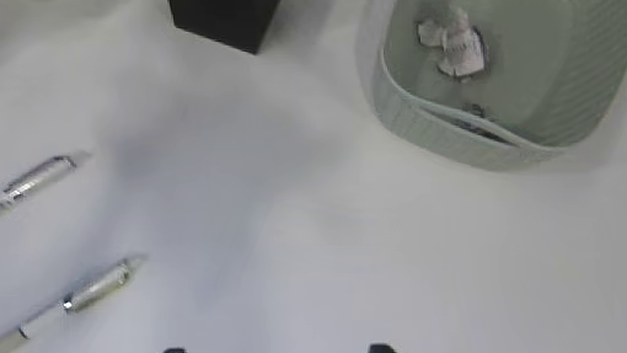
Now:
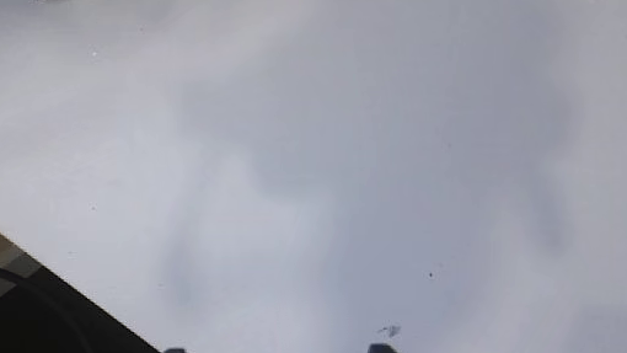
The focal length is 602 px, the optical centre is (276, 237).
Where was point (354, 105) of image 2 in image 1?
out of view
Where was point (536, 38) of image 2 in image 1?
[268, 339]
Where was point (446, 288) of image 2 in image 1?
out of view
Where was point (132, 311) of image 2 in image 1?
out of view
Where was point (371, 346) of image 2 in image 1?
on the gripper
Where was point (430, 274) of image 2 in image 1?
out of view
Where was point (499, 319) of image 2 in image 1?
out of view
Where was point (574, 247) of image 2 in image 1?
out of view
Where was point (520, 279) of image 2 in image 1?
out of view
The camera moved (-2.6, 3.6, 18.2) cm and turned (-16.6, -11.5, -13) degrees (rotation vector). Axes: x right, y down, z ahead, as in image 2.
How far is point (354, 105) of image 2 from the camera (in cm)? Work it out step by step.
Same point in image 1: out of view, so can't triangulate
Depth ≈ 26.1 cm
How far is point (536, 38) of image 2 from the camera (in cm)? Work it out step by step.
Same point in image 1: (268, 339)
Lens distortion: small
With the camera's turn undone = (268, 339) rotated by (16.6, 11.5, 13) degrees = (386, 174)
Shift in x = 386 - 536 = -150 px
Pixels from centre = 386 - 276 = 110 px
Depth = (focal length × move right - pixels from centre × move ahead) / shift = (602 × (-2.6) - 110 × 18.2) / (-150) = (-1565.2 - 2002) / (-150) = -3567.2 / (-150) = 23.8 cm
